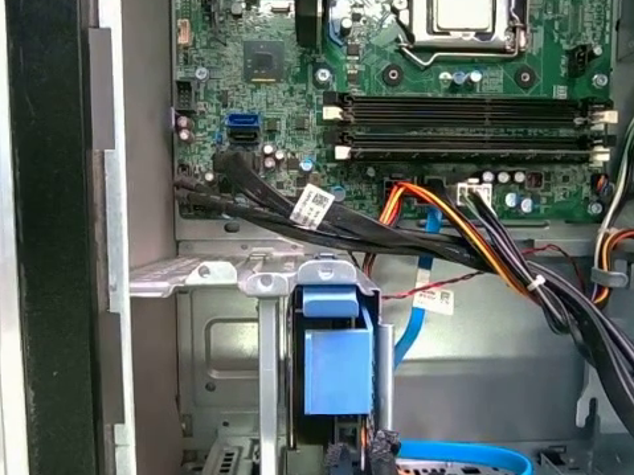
How far is point <115, 110> from the green motherboard located at <433, 82>? Give it in inches. Number only.
7.8
Range to point <110, 439>? Give it in inches. Number only.
5.7
Depth estimate for the green motherboard located at <433, 82>, please. Give it in inches. Number only.
11.6
If I'm looking through this camera, how far away is point <617, 466>? Give it in inches. Number only.
11.3
